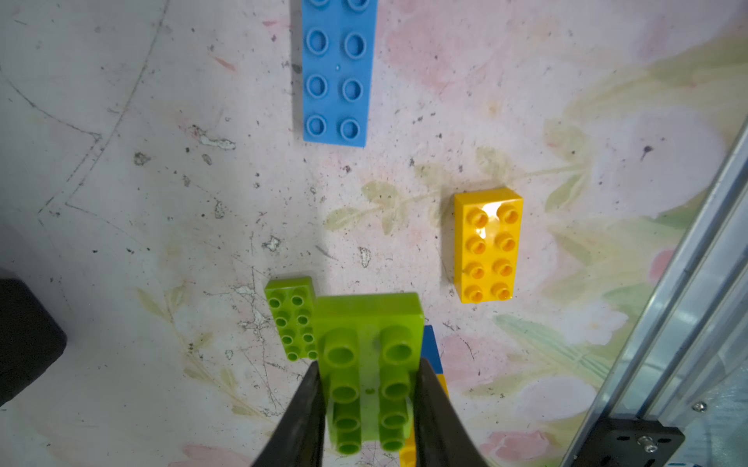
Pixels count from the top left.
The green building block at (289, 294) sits 7.1 in from the camera.
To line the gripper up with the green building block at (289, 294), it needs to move 2.2 in left.
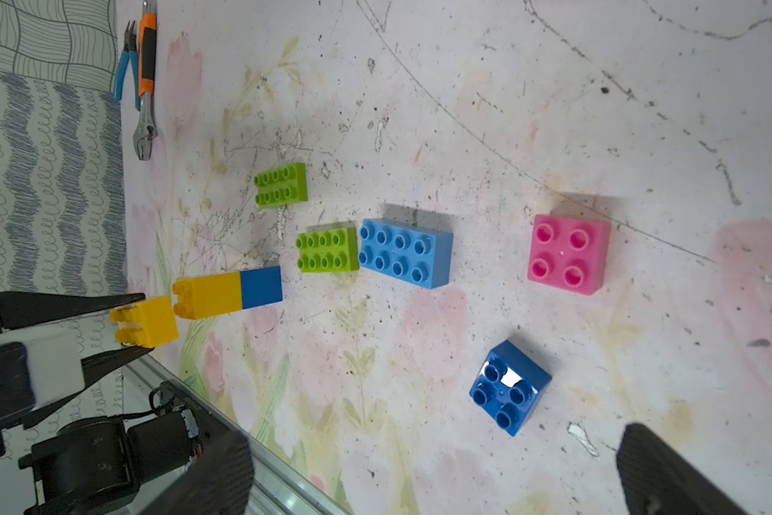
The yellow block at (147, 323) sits 10.8 in from the camera.
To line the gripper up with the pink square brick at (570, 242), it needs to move 2.5 in right.
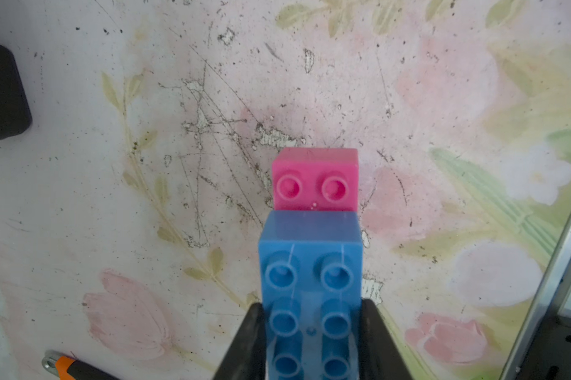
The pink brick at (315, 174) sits 4.0 in from the camera.
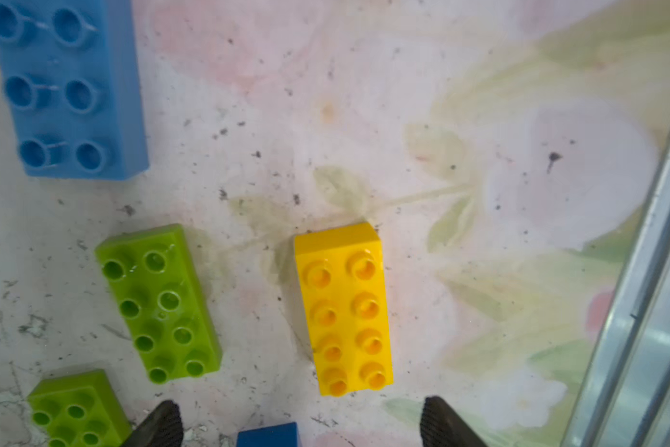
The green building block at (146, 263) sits 4.8 in from the camera.
